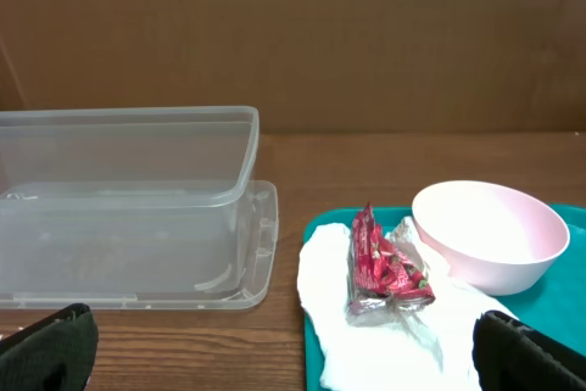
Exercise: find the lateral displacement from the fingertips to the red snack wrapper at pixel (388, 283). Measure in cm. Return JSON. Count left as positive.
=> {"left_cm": -7.6}
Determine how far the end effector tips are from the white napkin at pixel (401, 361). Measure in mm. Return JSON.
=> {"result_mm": 193}
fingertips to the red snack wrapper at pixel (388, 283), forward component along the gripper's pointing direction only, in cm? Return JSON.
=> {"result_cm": 16.6}
